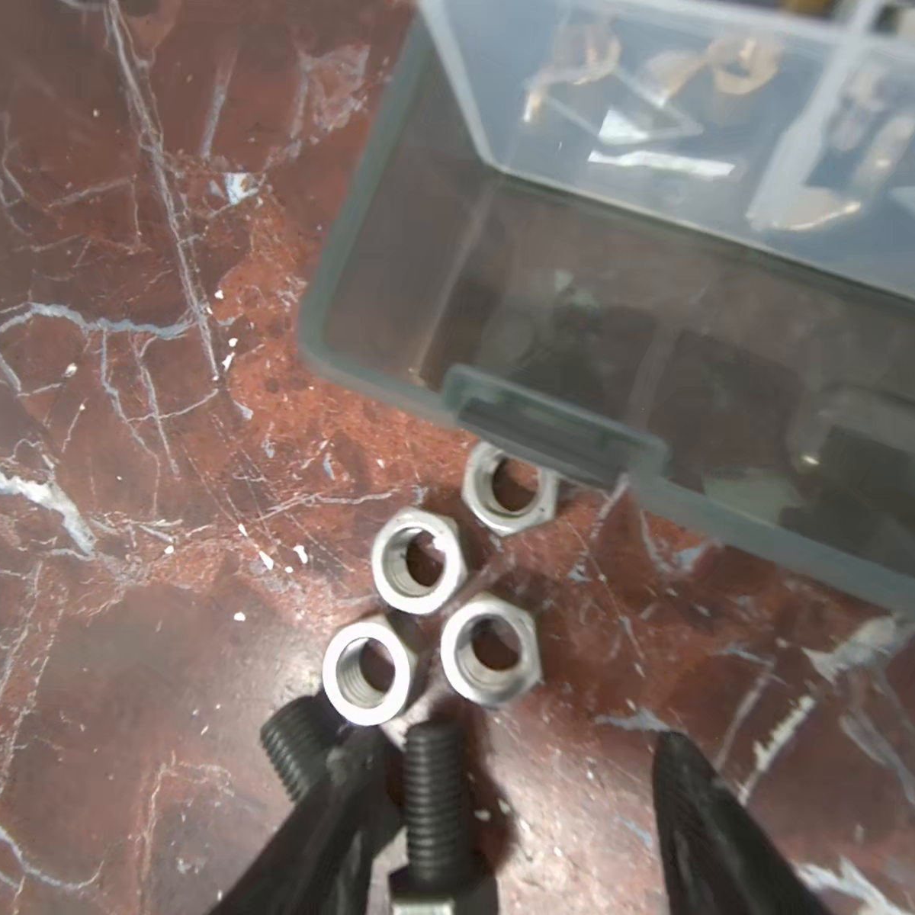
Does a 10 mm forward stroke of the gripper leave the fingertips short of the shiny hex nut located at x=492, y=688? (yes/no)
yes

Based on the image, should the gripper go right or left to line up with the dark screw located at x=435, y=811?
left

What should the robot do to move the shiny hex nut located at x=492, y=688 to where the dark screw located at x=435, y=811 is? Give the distances along the camera's left/right, up/down and forward/back. Give it in mm.
left 13 mm, down 25 mm and back 4 mm

